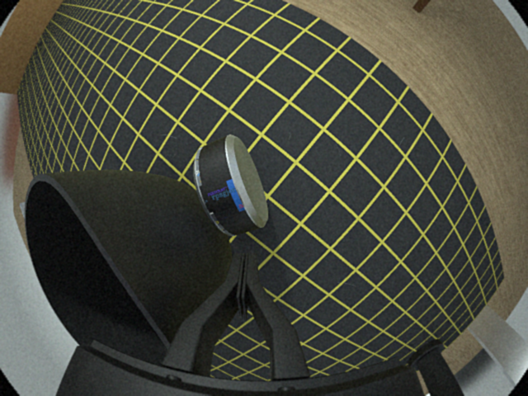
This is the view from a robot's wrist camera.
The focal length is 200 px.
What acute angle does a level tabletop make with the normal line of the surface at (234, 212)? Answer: 65 deg
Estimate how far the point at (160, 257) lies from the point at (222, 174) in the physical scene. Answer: 6.6 cm
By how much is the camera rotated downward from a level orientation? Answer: 79 deg
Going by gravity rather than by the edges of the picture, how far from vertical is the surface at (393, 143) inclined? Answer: 90 deg
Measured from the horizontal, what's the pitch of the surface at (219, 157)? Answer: 31 deg
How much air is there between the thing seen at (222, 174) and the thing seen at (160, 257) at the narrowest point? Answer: 1.4 cm
